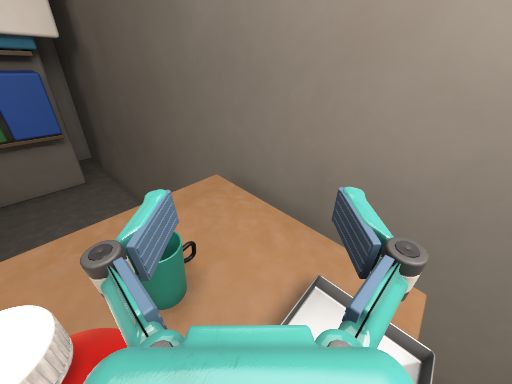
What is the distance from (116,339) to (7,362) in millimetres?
67

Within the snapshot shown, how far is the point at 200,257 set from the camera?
441 mm

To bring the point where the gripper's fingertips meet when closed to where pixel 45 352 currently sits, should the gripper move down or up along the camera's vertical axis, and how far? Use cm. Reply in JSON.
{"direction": "down", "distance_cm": 5.1}

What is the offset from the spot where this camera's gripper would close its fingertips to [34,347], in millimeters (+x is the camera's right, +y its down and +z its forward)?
(-80, 49, -55)

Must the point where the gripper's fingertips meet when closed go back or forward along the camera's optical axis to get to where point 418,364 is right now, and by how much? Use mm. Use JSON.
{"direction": "forward", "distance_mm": 183}

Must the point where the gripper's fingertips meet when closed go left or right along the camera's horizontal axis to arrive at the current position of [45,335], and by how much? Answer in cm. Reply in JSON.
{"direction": "left", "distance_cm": 7.9}

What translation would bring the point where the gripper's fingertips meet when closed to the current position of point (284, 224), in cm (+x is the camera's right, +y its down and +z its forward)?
(7.1, 7.2, 41.2)

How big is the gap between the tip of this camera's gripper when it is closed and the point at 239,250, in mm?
350

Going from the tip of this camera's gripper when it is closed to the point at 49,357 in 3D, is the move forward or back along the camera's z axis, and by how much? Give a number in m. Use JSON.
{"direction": "back", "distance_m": 0.053}

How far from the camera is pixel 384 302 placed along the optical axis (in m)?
0.077

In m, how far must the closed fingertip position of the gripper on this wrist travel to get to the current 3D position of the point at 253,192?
0.732

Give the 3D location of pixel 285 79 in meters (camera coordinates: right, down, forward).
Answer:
(0.081, -0.308, 0.611)

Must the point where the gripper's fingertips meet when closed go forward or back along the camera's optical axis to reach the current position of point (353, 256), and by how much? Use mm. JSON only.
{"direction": "back", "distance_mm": 26}

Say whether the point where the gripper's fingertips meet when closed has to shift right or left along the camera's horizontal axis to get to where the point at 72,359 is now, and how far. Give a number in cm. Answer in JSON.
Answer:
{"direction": "left", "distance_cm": 8.4}

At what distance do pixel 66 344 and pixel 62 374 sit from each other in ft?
0.035

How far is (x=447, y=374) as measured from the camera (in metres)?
0.619

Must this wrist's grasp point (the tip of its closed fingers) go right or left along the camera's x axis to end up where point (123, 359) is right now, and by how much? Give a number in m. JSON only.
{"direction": "left", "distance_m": 0.028}

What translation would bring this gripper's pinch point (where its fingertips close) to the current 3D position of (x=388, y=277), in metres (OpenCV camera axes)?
(0.048, 0.023, -0.057)

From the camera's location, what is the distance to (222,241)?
18.95 inches
